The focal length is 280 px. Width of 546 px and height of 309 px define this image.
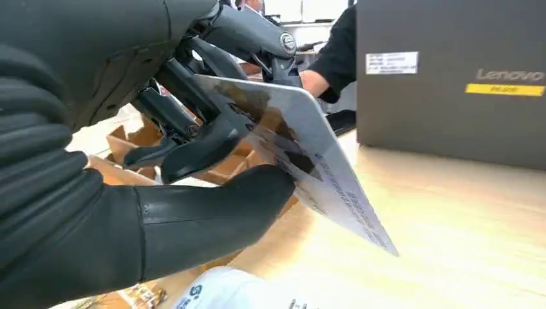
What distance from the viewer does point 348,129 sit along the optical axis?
527mm

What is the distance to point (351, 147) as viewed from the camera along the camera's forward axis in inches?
18.37

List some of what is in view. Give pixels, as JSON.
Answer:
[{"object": "card", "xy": [322, 174]}]
